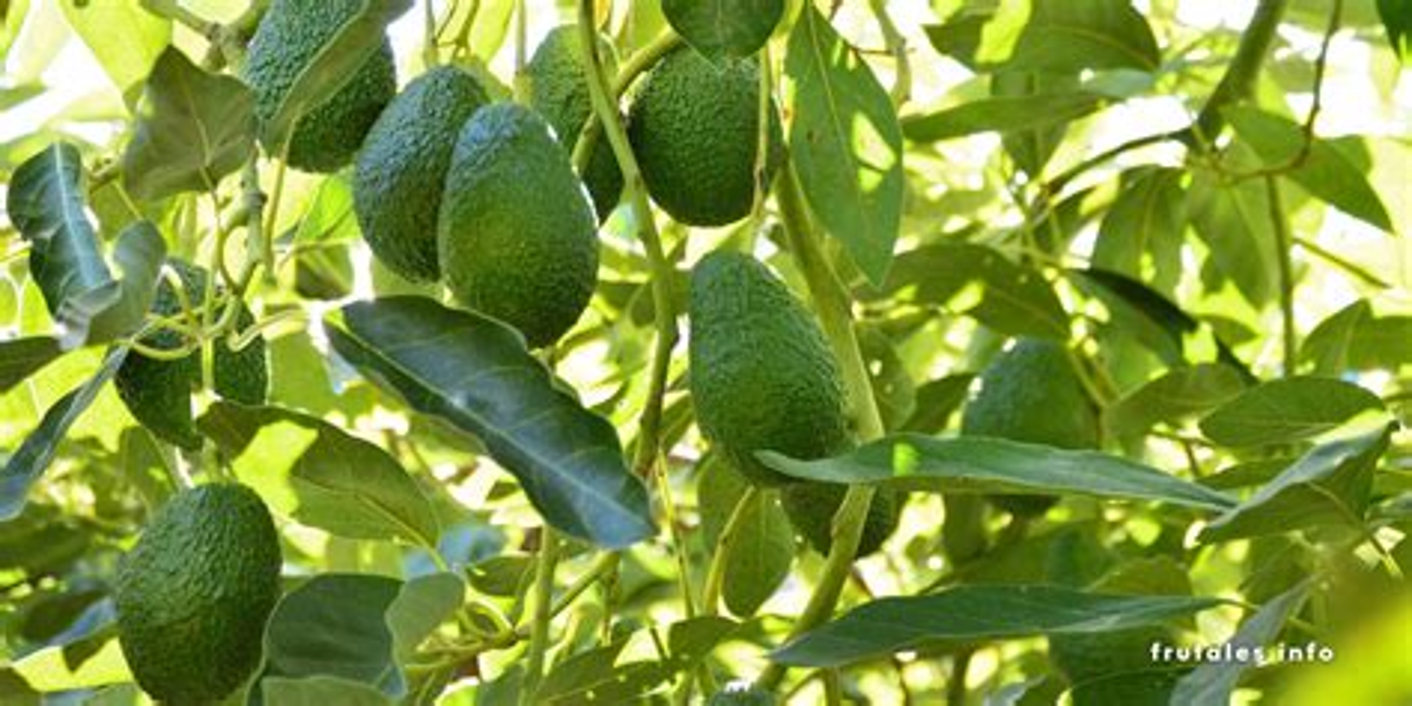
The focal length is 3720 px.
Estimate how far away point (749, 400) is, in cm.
147.9
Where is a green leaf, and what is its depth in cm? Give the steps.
Pixel: (999, 472)
Edge pixels: (761, 454), (1231, 501)
Size in pixels = √((1231 − 761)² + (501 − 454)²) = 472 px
True size ≈ 18.1 cm
Distance from the camera = focal length × true size ÷ size in pixels = 3720 × 18.1 ÷ 472 = 142.7 cm
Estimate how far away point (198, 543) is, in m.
1.51
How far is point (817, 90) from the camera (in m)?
1.64
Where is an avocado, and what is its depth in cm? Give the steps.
Pixel: (516, 224)
Edge pixels: (490, 105), (543, 344)
Size in pixels = √((543 − 490)² + (344 − 105)²) = 245 px
True size ≈ 9.7 cm
Distance from the camera = focal length × true size ÷ size in pixels = 3720 × 9.7 ÷ 245 = 147.3 cm
